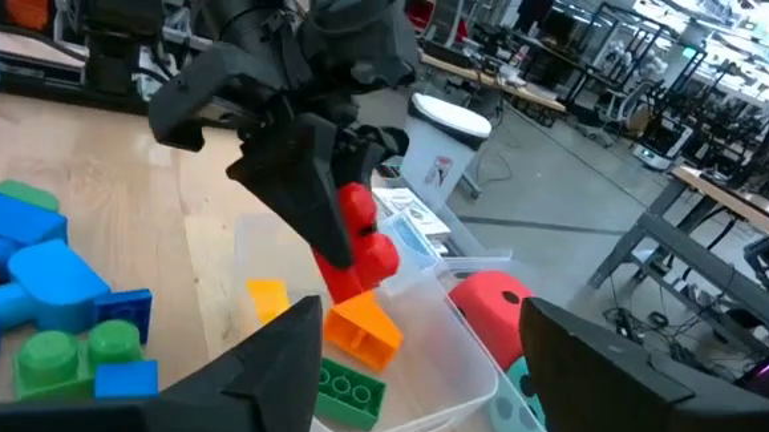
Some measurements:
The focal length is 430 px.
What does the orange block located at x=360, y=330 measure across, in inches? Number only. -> 2.5
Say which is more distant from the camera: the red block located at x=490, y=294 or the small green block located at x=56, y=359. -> red block
